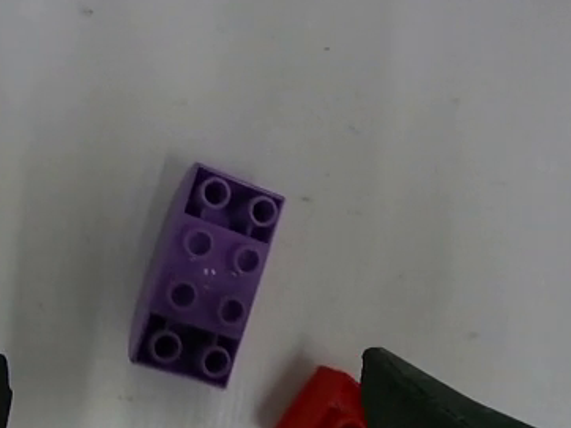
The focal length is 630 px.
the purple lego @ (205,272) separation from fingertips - 4.5 cm
